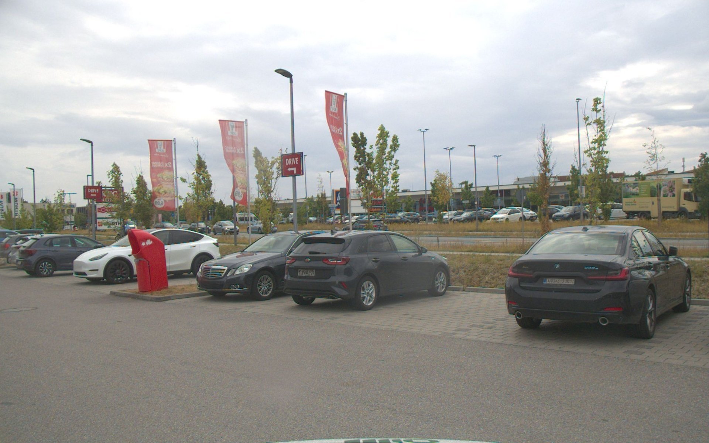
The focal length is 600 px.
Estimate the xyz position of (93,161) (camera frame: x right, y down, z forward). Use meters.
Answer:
(-13.59, -2.76, 30.36)

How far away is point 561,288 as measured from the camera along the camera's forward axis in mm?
7675

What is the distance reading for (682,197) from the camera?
158ft

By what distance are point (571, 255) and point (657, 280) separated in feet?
3.46

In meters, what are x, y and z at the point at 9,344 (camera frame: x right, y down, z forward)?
(-5.07, 1.74, 8.60)

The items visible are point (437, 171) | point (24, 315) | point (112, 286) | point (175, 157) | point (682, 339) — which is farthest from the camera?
point (437, 171)

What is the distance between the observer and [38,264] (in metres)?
21.3

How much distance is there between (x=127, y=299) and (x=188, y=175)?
1767 cm

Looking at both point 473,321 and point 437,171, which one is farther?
point 437,171

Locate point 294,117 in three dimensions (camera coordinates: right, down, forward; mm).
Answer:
(-1991, -2894, 18061)

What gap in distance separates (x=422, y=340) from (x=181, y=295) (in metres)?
7.61

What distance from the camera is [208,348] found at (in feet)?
25.7

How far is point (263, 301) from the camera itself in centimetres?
1311

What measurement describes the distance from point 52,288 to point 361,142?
19.2 metres

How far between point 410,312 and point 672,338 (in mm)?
4391

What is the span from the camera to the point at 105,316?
11321 mm

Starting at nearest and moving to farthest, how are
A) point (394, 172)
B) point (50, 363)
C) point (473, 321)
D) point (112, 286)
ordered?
point (50, 363) < point (473, 321) < point (112, 286) < point (394, 172)

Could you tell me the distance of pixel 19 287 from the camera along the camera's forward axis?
723 inches

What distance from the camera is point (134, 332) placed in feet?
30.6

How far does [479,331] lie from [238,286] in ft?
20.1

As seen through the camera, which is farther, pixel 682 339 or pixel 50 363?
pixel 682 339

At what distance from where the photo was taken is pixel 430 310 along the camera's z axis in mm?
11084

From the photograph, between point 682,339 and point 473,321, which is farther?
point 473,321
